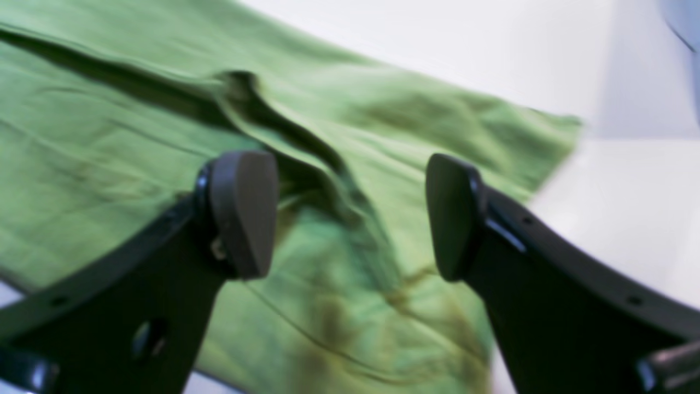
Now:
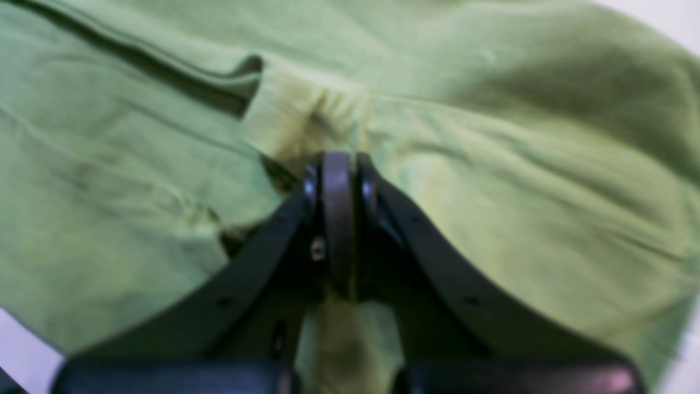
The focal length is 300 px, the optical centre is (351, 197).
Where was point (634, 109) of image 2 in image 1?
[446, 133]
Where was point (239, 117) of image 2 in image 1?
[200, 136]
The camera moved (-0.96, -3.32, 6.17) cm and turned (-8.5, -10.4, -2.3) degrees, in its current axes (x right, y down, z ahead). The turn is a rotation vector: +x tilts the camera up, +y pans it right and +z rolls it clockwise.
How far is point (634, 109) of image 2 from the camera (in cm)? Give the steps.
In image 1: (446, 133)
Lens distortion: small
Corrected for the turn = (446, 133) rotated by (8.5, 10.4, 2.3) degrees = (520, 83)
Disparity in x = 520 - 634 = -114 px
Pixels from centre = 520 - 351 = 169 px
Depth = (focal length * move right - pixels from centre * move ahead) / disparity = (300 * (-0.96) - 169 * 6.17) / (-114) = (-288 - 1042.73) / (-114) = -1330.73 / (-114) = 11.7 cm
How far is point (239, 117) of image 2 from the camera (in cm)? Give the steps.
In image 1: (200, 136)
Lens distortion: small
Corrected for the turn = (200, 136) rotated by (8.5, 10.4, 2.3) degrees = (262, 89)
Disparity in y = 89 - 117 = -28 px
Pixels from centre = 89 - 197 = -108 px
Depth = (focal length * move down - pixels from centre * move ahead) / disparity = (300 * (-3.32) - (-108) * 6.17) / (-28) = (-996 - (-666.36)) / (-28) = -329.64 / (-28) = 11.8 cm
